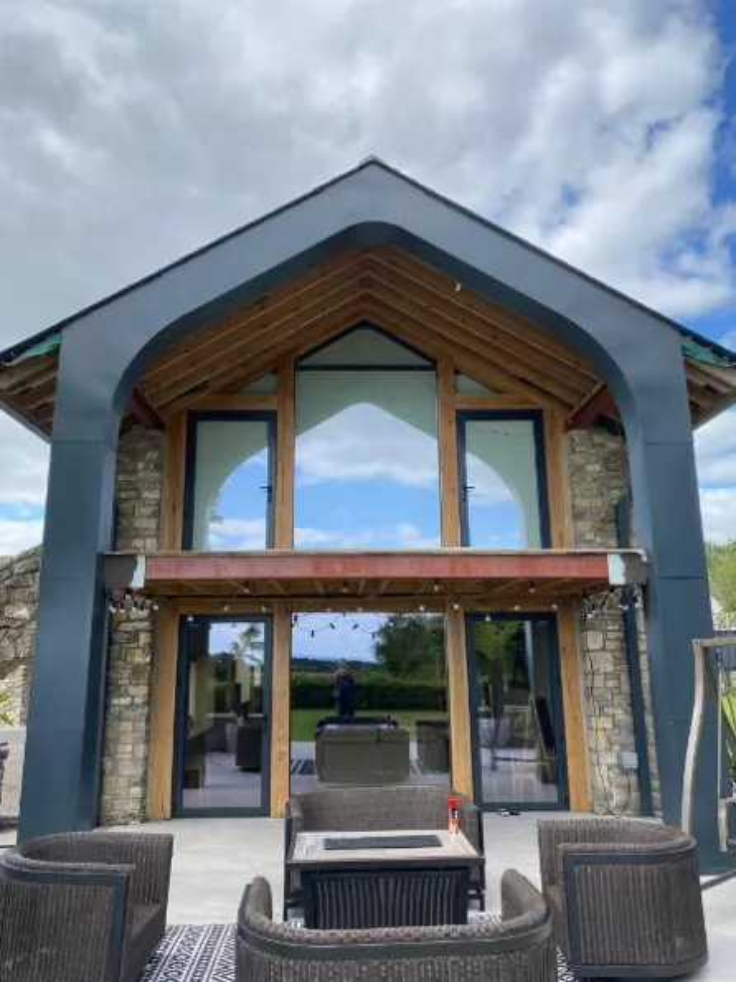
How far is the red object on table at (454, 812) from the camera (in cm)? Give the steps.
Opposite edges: (453, 796), (453, 833)
True size ~ 26.6 cm
Size in pixels = 833 - 796 = 37 px
Focal length ~ 720 px
Distance from the camera = focal length * true size / size in pixels = 720 * 26.6 / 37 = 517.6 cm
